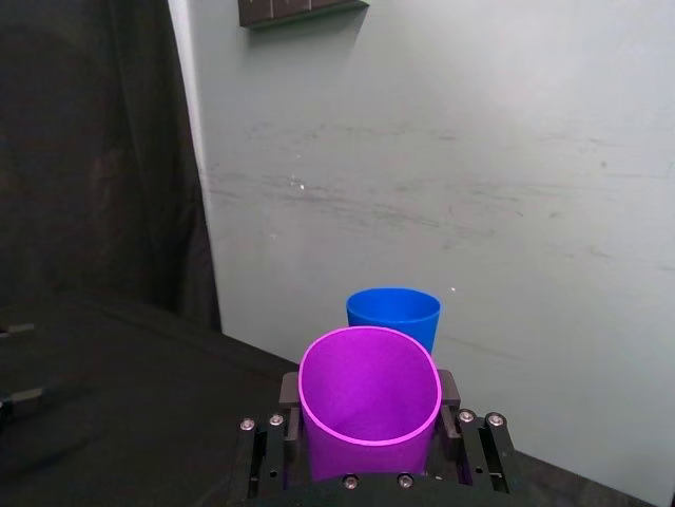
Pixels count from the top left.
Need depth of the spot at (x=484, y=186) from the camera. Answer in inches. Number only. 24.1
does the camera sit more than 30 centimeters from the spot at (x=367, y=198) yes
